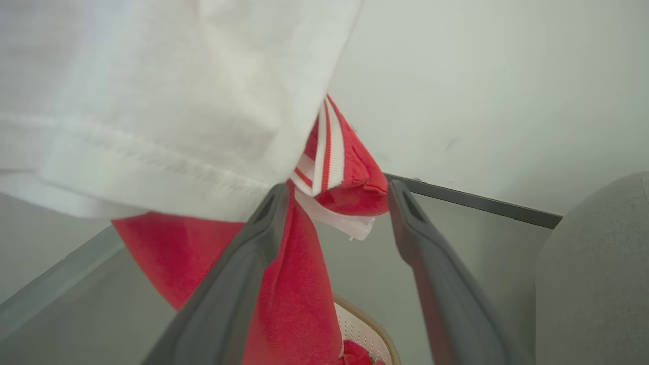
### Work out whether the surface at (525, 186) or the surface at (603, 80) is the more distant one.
surface at (525, 186)

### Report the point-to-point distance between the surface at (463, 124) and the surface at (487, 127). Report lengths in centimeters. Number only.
4.7

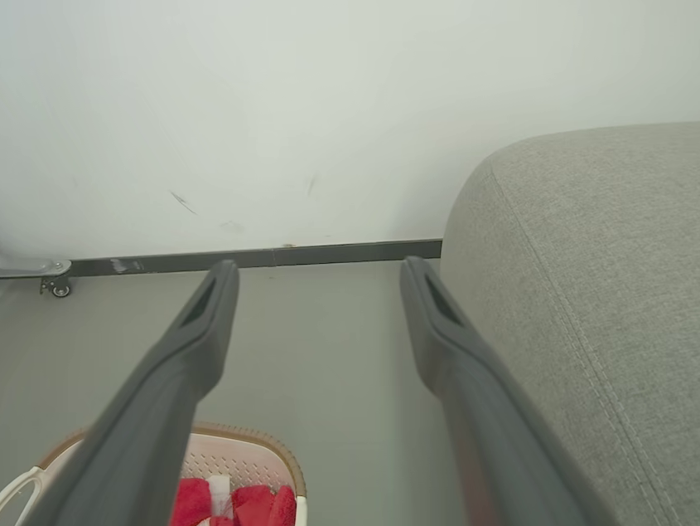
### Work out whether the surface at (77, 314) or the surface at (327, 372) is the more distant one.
surface at (77, 314)

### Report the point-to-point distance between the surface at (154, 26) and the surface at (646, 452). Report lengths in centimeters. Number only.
70.3

